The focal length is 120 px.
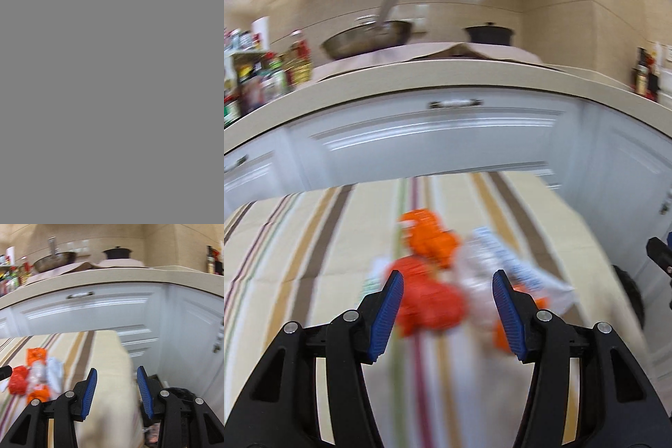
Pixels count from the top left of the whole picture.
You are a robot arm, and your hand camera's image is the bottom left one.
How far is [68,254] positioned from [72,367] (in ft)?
2.202

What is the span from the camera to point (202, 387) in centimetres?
34.1

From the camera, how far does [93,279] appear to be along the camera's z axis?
1.486 ft

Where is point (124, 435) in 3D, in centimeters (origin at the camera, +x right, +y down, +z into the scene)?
(1.5, 13.7, 12.3)

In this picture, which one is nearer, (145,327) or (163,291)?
(163,291)

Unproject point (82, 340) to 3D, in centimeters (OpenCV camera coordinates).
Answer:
(-9.4, 1.4, 37.1)

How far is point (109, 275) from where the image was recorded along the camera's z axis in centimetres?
45.2

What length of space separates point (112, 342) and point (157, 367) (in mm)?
571

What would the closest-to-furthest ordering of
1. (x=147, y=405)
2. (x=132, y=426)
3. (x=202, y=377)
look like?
1. (x=147, y=405)
2. (x=132, y=426)
3. (x=202, y=377)

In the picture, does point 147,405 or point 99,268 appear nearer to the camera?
point 147,405

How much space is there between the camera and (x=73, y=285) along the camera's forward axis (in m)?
0.453

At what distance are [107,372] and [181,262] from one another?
707 mm

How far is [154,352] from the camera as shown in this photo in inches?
27.75

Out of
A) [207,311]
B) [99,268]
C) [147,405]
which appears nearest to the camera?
[147,405]

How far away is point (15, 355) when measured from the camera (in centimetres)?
31.5

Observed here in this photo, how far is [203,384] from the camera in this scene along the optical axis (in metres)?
0.334

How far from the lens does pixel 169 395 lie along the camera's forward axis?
70mm

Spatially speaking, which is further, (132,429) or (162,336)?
(162,336)

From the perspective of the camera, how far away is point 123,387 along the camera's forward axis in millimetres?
204

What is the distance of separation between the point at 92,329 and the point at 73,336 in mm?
182

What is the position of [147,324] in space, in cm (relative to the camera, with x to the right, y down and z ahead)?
(18.5, -6.2, 61.2)

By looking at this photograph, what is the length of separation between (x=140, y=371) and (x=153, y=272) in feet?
1.652

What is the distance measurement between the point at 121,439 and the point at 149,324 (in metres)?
0.568
